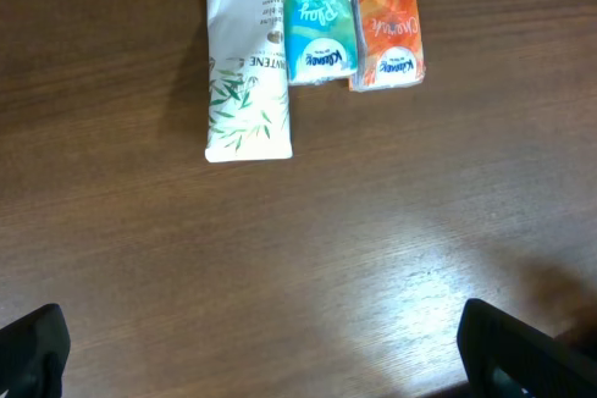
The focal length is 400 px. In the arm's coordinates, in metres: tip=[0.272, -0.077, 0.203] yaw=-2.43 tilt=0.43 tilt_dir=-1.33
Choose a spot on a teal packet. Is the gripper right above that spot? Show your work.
Teal packet: at (320, 42)
Where the gripper would land: (208, 206)
Gap right in the picture ~ 0.076 m
Gap up in the picture ~ 0.120 m
Picture right, in the arm's axes = (cos(yaw), sin(yaw)) = (cos(-2.43), sin(-2.43)) = (-0.757, -0.653)
Picture up, in the arm's axes = (-sin(yaw), cos(yaw)) = (0.653, -0.757)
Move = gap right * picture right + gap up * picture up = 0.076 * (-0.757, -0.653) + 0.120 * (0.653, -0.757) = (0.021, -0.140) m
Target = tip + move = (0.272, -0.077) + (0.021, -0.140) = (0.293, -0.217) m
Distance to move = sqrt(0.021**2 + (-0.140)**2) = 0.142 m
Lined up (within 0.02 m)? 0.142 >= 0.02, so no
